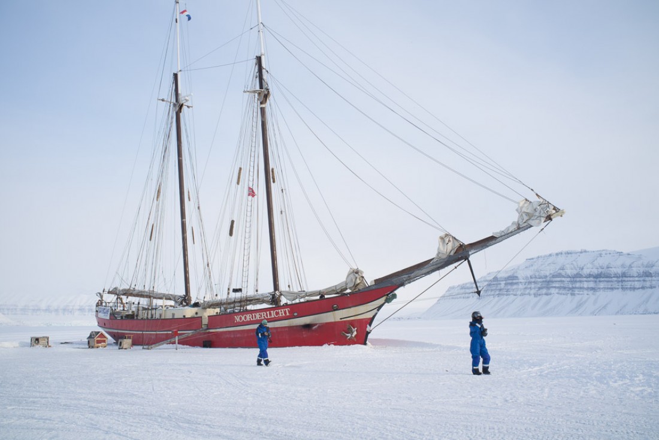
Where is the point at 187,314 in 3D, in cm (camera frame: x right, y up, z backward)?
(-856, -568, -2800)

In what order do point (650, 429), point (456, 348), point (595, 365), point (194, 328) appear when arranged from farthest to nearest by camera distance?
point (194, 328)
point (456, 348)
point (595, 365)
point (650, 429)

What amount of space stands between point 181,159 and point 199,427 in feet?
99.7

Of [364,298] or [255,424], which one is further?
[364,298]

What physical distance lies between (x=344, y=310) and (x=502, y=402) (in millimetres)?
13307

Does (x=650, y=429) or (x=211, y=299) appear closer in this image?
(x=650, y=429)

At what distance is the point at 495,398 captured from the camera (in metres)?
8.23

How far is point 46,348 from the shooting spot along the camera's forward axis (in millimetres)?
26875

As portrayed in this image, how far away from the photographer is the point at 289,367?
45.6 feet

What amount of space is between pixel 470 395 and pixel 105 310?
33.7 m

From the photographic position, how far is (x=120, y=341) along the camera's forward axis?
26.5m

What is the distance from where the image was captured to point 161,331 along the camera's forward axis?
92.0 ft

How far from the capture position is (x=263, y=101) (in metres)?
27.2

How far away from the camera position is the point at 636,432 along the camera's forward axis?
5965 mm

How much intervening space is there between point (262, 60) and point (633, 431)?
25736mm

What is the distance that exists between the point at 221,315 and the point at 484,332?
16.2 meters

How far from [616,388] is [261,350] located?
9.48 meters

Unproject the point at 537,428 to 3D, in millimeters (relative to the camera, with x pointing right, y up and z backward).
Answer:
(2788, -2796, -6250)

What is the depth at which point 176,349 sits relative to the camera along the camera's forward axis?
23031 mm

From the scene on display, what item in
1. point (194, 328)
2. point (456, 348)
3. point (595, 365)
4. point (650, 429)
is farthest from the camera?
point (194, 328)

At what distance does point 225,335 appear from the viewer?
24469 millimetres

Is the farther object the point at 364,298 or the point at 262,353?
the point at 364,298

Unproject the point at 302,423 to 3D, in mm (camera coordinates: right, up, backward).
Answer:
(-397, -2966, -6785)
